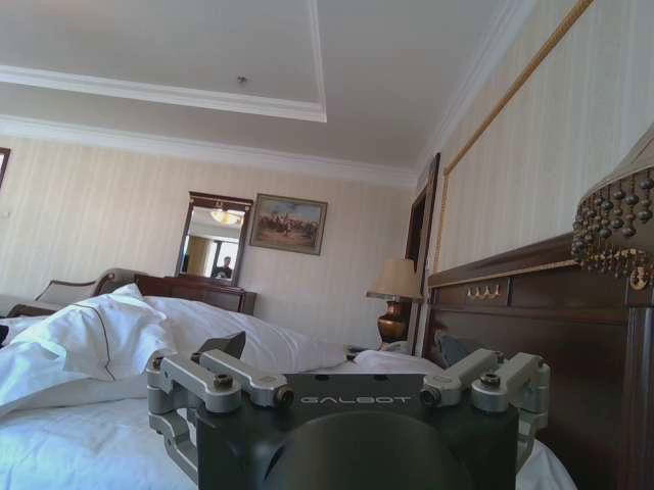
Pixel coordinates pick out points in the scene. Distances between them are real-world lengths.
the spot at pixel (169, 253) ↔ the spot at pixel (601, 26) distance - 424 cm.
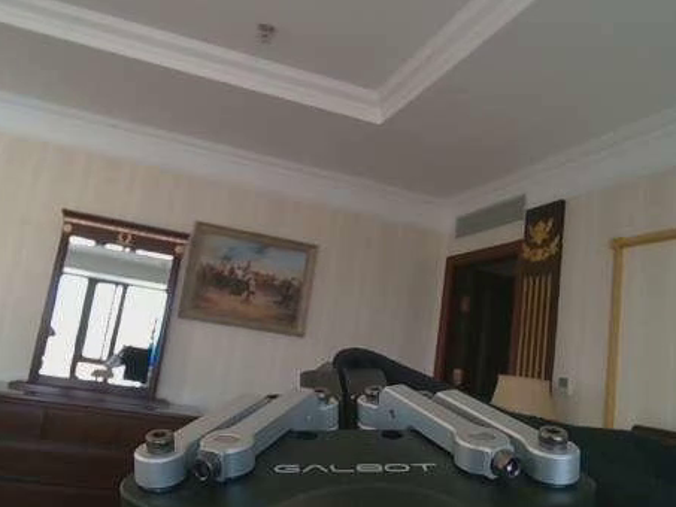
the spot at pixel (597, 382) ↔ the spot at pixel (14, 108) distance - 340 cm.
